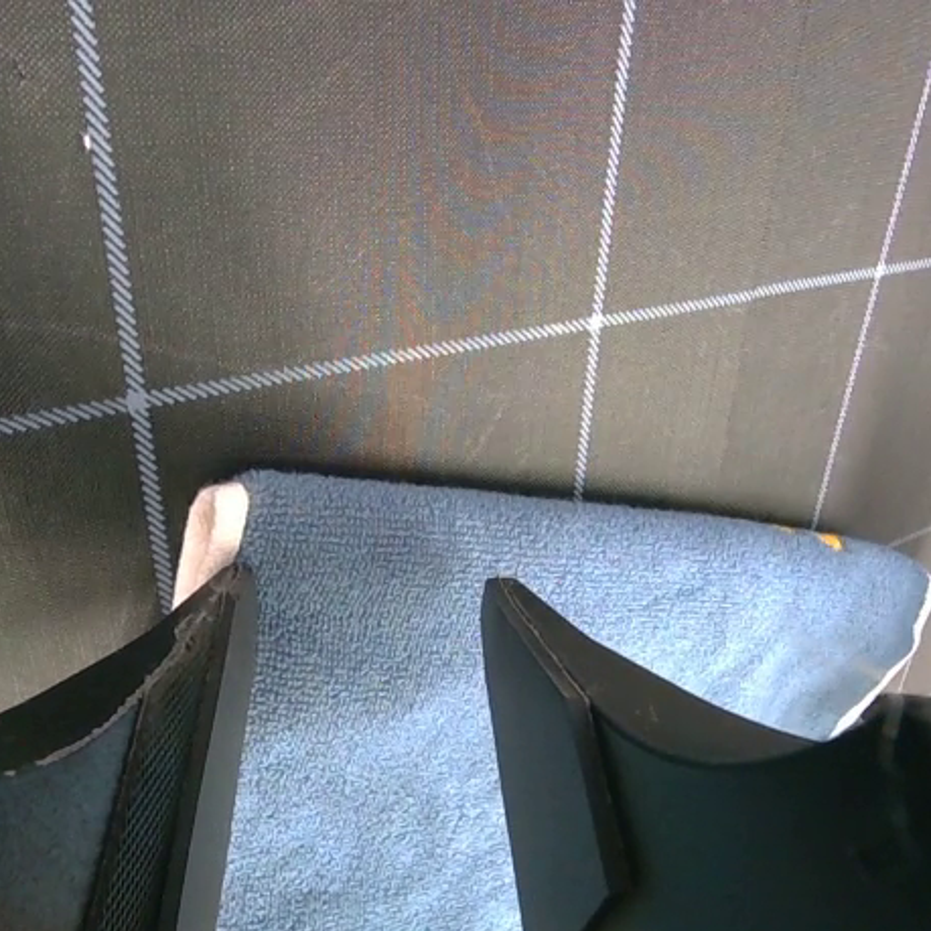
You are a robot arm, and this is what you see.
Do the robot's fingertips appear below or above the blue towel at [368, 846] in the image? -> above
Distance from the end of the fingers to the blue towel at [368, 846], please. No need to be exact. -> ~3 inches
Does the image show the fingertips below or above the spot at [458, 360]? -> below
